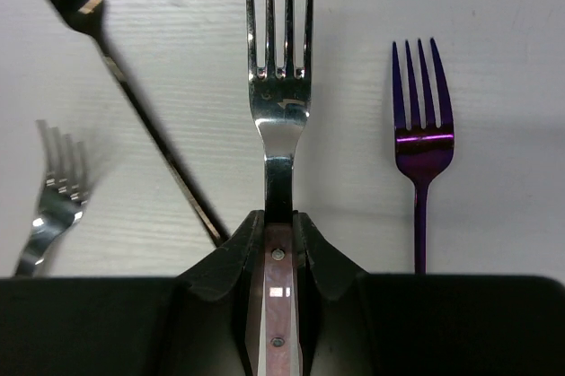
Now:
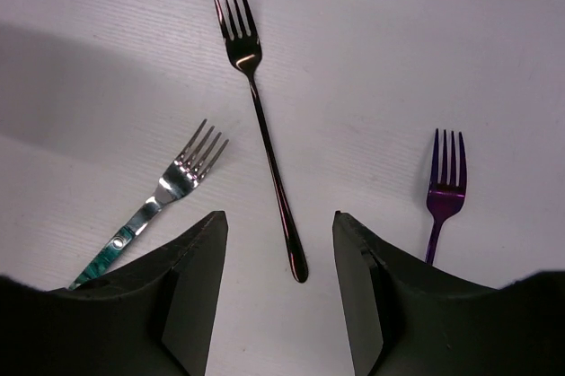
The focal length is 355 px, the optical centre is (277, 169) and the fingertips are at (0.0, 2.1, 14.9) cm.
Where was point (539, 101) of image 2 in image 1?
out of view
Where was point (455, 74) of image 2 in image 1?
out of view
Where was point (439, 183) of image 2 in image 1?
[410, 129]
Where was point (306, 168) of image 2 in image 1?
[217, 149]
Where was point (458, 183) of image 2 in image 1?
[439, 121]
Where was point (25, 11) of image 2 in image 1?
out of view
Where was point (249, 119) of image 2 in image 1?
[119, 102]
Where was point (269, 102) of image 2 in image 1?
[137, 71]
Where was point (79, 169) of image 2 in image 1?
out of view
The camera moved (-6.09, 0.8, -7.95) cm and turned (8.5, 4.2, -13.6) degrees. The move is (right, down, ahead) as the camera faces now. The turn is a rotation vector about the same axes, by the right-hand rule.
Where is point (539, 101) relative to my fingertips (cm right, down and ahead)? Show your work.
Same point in image 1: out of view, so can't triangulate
Depth: about 23.5 cm
Right of the camera: about 17.6 cm
Down from the camera: about -4.6 cm
From the fingertips = (right, down, depth) - fingertips = (17.6, -4.6, 23.5) - (0.0, 2.1, 14.9) = (17.6, -6.7, 8.6) cm
Would the fingertips close on that exact spot? no
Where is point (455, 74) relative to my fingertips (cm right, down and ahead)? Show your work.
Same point in image 1: out of view, so can't triangulate
Depth: about 23.7 cm
Right of the camera: about 12.0 cm
Down from the camera: about -6.5 cm
From the fingertips = (right, down, depth) - fingertips = (12.0, -6.5, 23.7) - (0.0, 2.1, 14.9) = (12.0, -8.6, 8.8) cm
Would the fingertips close on that exact spot? no
